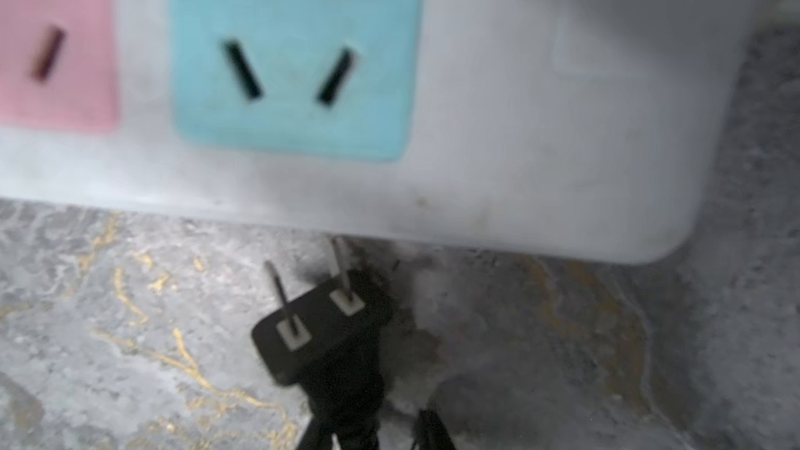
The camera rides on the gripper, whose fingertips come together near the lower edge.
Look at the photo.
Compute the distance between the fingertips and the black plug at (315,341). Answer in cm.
3.5 cm
